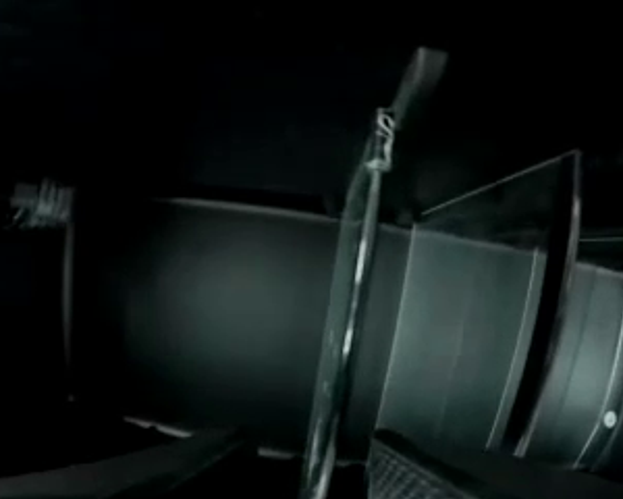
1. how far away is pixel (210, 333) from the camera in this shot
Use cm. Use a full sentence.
From the viewpoint of this photo, pixel (210, 333) is 33.0 cm away.
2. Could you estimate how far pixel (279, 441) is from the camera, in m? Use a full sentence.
Seen from the camera, pixel (279, 441) lies at a depth of 0.322 m.
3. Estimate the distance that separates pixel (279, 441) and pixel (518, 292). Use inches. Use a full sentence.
The Euclidean distance from pixel (279, 441) to pixel (518, 292) measures 12.7 in.
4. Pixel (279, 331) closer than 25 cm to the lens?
No.
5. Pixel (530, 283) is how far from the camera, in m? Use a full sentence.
The estimated depth of pixel (530, 283) from the camera is 0.312 m.
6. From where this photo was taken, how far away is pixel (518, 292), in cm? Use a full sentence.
Measured from the camera, pixel (518, 292) is 31.4 cm away.
